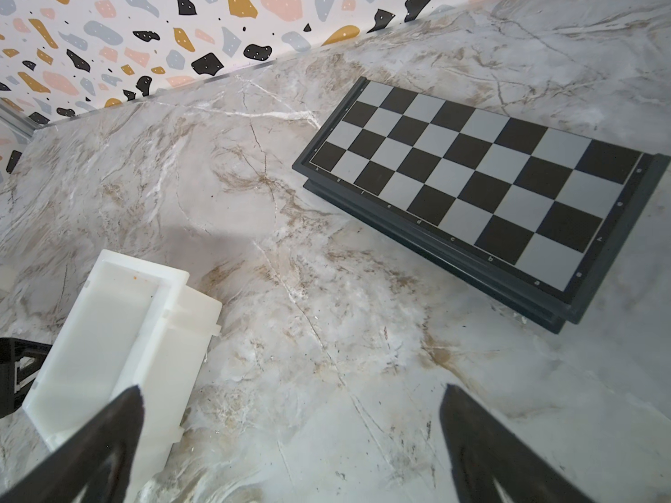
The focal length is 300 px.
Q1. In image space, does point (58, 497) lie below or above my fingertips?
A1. In the photo, point (58, 497) is below the fingertips.

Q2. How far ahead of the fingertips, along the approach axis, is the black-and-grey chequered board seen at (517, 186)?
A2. That'd be 6.1 in.

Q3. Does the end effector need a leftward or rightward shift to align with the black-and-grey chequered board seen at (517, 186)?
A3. Confirmed: right.

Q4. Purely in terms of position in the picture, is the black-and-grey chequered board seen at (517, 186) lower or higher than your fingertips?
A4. In the picture, the black-and-grey chequered board seen at (517, 186) appears higher than the fingertips.

